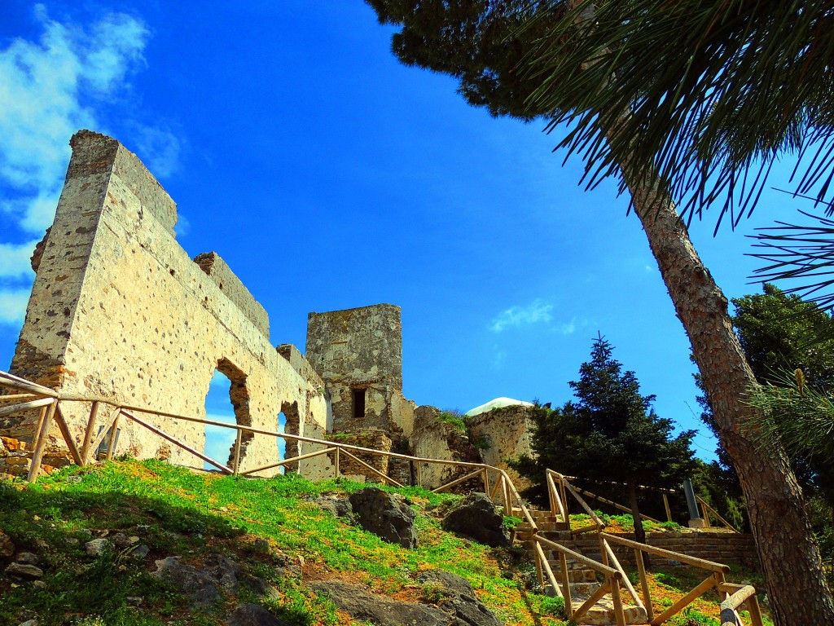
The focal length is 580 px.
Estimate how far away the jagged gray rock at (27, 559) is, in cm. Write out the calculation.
Edge pixels: (16, 556), (39, 559)
Physical size ~ 16.0 cm
Size in the image = sqrt((39 - 16)**2 + (559 - 556)**2) = 23 px
Distance = focal length * physical size / size in the image = 580 * 16.0 / 23 = 403.5 cm
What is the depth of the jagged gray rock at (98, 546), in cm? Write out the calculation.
Edge pixels: (84, 546), (111, 546)
Physical size ~ 21.2 cm
Size in the image = 111 - 84 = 27 px
Distance = focal length * physical size / size in the image = 580 * 21.2 / 27 = 455.4 cm
